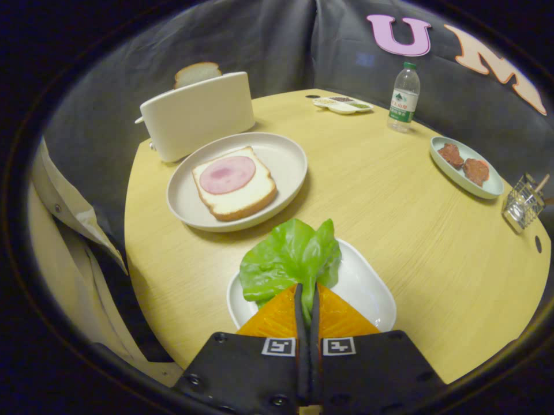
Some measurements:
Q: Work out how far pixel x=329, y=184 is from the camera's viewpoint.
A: approximately 271 mm
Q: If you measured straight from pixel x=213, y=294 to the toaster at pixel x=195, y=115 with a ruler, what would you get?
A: approximately 335 mm
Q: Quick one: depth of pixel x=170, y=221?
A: approximately 254 mm
